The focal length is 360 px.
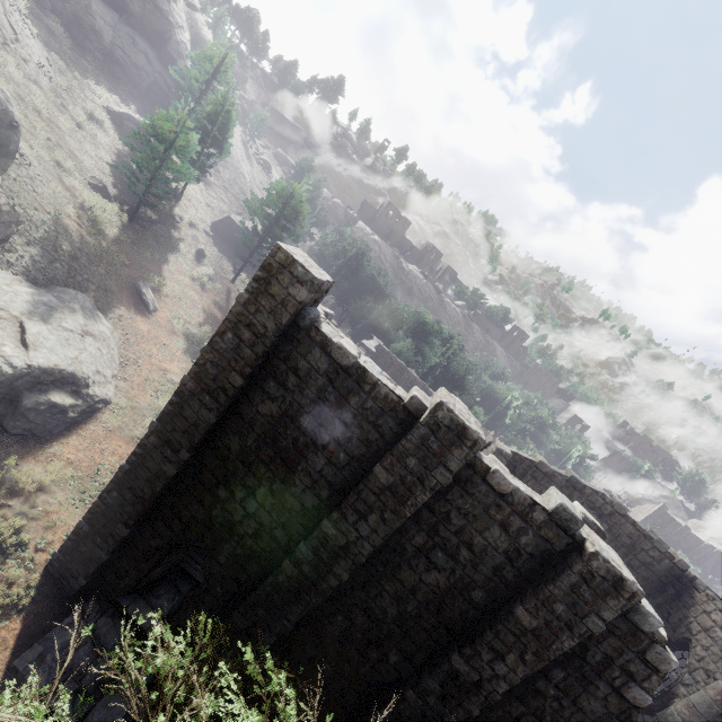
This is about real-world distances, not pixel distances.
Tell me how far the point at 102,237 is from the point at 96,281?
14.2ft

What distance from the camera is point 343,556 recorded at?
8664mm

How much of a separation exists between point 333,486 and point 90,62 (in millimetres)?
49986

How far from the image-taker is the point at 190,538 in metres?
10.3

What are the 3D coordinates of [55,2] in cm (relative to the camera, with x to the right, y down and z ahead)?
(-2940, -3451, 3478)

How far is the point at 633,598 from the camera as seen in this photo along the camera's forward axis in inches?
284

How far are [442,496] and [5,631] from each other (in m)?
12.4

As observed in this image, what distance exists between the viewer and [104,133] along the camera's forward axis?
103ft

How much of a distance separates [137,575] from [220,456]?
207 inches

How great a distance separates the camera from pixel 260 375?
9.02 meters

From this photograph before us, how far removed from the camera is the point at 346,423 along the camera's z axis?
8594mm

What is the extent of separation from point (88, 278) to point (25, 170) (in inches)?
237

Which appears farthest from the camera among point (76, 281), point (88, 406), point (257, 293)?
point (76, 281)

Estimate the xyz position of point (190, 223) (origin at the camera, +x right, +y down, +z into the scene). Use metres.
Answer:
(-16.67, -13.37, 35.22)

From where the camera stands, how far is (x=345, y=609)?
30.6ft

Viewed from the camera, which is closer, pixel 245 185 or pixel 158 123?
pixel 158 123

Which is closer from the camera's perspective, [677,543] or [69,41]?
[69,41]

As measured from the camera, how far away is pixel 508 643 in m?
7.98

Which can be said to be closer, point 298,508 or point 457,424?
point 457,424

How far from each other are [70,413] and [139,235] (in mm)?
17619

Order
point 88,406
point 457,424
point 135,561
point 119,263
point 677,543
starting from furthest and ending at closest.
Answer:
point 677,543 → point 119,263 → point 88,406 → point 135,561 → point 457,424

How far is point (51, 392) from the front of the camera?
1404cm

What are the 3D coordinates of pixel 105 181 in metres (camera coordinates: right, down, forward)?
(-18.68, -13.15, 26.39)
